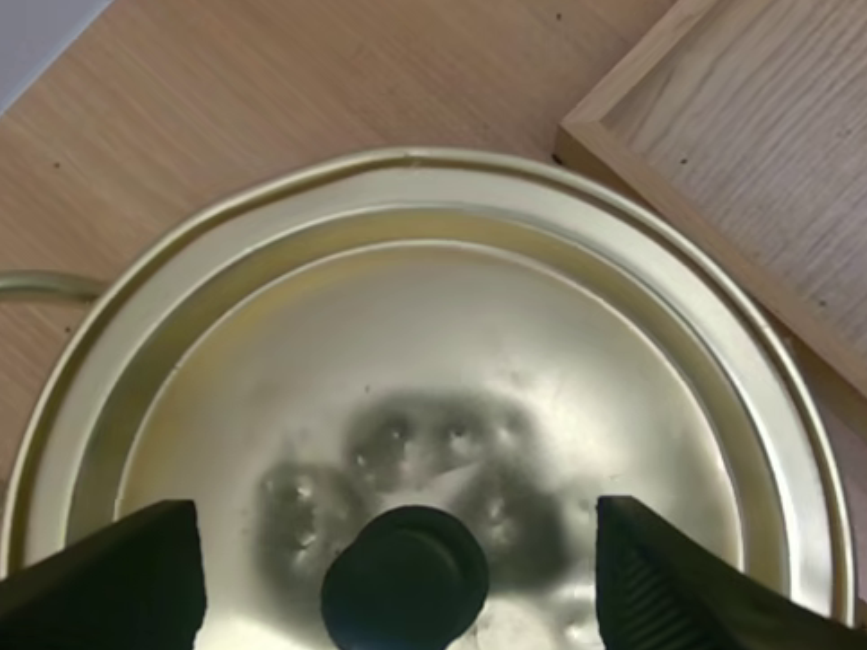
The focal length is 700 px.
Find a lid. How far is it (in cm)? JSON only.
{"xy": [469, 336], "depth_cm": 14.5}
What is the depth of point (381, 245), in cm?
14.9
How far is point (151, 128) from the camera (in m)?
0.228
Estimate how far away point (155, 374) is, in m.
0.148
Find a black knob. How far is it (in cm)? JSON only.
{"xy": [406, 589], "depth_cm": 11.2}
